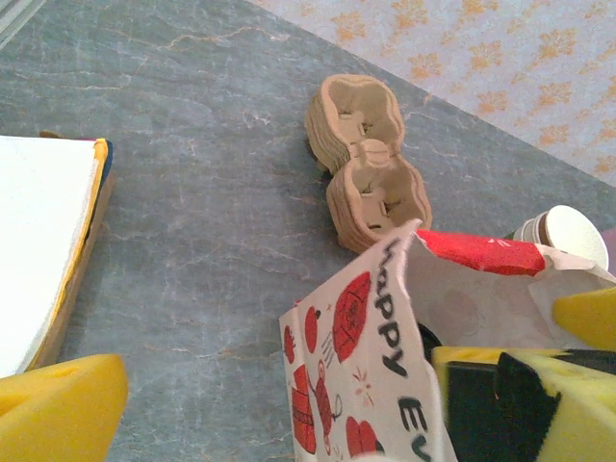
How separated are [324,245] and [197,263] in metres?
0.153

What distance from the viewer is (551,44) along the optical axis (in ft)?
1.845

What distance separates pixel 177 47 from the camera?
502mm

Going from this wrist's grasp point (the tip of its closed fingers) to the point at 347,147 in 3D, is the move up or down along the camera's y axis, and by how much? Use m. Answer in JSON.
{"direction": "up", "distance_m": 0.128}

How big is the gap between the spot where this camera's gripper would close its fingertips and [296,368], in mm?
268

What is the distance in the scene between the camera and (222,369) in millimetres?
366

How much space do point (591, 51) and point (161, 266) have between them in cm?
67.2

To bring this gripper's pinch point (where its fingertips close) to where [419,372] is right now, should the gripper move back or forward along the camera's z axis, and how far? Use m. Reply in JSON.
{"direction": "forward", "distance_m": 0.066}

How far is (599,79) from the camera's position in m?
0.593

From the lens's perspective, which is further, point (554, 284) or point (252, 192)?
point (252, 192)

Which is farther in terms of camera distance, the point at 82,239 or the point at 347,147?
the point at 347,147

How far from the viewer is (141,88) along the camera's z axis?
456 mm

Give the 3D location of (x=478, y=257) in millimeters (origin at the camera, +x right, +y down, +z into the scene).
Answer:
(98, 14, 210)

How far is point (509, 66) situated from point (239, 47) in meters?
0.429

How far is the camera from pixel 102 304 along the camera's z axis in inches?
13.77

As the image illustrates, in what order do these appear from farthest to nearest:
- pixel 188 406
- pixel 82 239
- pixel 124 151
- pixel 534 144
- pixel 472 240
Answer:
pixel 534 144, pixel 124 151, pixel 188 406, pixel 82 239, pixel 472 240

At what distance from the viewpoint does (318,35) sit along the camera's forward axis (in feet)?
2.029

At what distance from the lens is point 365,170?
429 mm

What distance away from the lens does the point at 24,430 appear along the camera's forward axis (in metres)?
0.064

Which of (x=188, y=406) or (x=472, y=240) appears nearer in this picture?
(x=472, y=240)

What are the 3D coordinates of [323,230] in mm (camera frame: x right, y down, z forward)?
(26, -2, 471)

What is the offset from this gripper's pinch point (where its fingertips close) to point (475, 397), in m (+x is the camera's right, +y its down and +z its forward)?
(0.059, 0.022, 0.036)

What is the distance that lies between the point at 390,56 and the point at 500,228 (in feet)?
1.092

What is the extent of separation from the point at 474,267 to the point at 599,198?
714 millimetres

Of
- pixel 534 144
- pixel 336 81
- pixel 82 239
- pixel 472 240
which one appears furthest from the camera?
pixel 534 144

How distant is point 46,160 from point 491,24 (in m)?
0.602

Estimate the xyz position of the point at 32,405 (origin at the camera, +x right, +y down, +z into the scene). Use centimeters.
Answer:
(-4.9, 3.1, 6.7)
